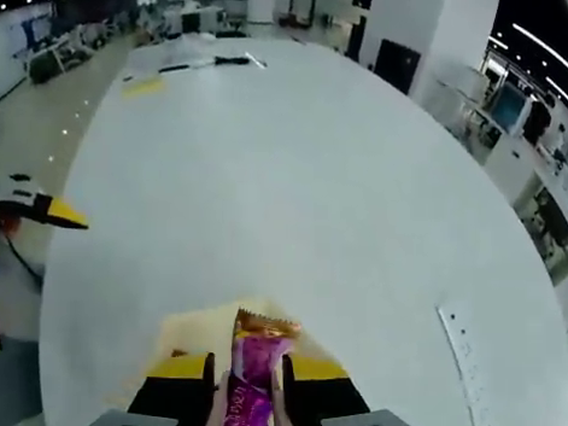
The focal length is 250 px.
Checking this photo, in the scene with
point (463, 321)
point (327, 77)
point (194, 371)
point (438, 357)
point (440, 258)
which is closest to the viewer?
point (194, 371)

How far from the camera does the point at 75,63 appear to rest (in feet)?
10.997

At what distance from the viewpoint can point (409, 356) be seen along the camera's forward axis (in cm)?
27.5

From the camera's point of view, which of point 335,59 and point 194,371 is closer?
point 194,371

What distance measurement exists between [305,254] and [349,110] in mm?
536

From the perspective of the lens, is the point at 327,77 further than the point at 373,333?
Yes

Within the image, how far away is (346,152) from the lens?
0.543 meters

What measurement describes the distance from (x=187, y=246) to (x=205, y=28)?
217.61 inches

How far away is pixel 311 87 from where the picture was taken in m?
0.792

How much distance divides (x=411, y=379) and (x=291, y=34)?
6542 mm

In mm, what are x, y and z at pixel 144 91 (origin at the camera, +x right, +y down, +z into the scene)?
(-419, -401, 654)

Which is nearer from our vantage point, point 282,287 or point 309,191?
point 282,287

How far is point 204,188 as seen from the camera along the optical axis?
1.330ft

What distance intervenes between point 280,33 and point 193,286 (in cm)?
645.4

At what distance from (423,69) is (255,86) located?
2.225 meters

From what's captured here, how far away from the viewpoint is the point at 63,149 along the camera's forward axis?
1.813m

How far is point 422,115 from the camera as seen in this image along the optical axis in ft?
2.845

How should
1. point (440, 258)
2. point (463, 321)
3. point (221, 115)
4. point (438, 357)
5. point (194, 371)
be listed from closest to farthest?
point (194, 371), point (438, 357), point (463, 321), point (440, 258), point (221, 115)

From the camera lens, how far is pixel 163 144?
47.4 cm

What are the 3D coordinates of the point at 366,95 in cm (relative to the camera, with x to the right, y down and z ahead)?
(30.8, -43.2, 83.9)

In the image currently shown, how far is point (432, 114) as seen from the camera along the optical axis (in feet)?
7.397

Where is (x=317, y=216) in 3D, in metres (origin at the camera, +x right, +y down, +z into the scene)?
(0.054, 0.005, 0.405)

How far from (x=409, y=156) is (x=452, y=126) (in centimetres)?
232.5
